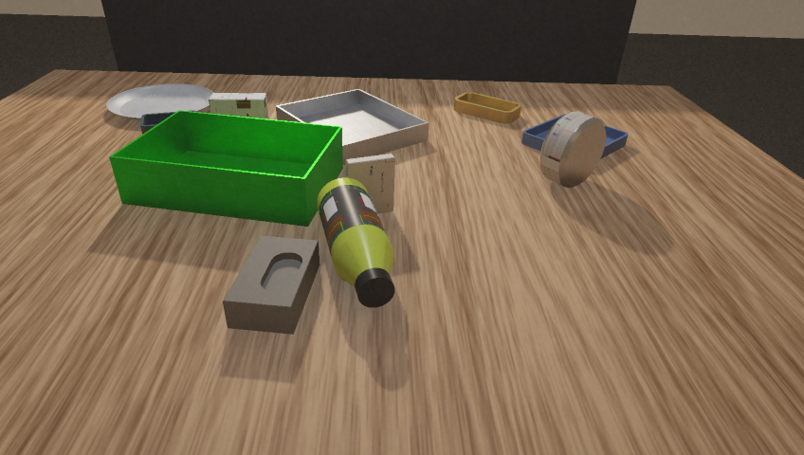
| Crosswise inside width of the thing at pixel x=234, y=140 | 133 mm |
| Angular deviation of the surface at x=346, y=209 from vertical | 74° |
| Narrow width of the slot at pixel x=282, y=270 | 26 mm |
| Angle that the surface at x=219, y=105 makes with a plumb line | 0° |
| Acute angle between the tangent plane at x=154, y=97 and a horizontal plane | 2° |
